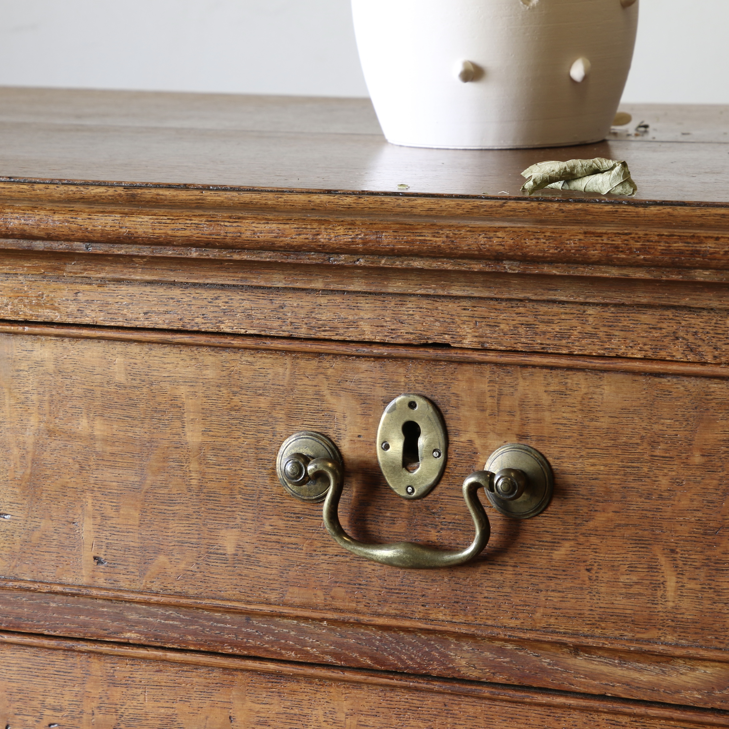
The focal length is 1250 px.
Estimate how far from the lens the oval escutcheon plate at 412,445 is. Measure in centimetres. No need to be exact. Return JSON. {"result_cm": 54}
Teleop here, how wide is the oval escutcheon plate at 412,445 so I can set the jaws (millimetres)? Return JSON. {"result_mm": 30}
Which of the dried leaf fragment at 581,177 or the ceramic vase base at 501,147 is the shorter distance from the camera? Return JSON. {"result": "dried leaf fragment"}
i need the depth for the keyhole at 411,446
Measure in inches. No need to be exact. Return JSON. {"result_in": 21}
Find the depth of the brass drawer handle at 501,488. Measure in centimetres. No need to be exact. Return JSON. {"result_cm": 50}
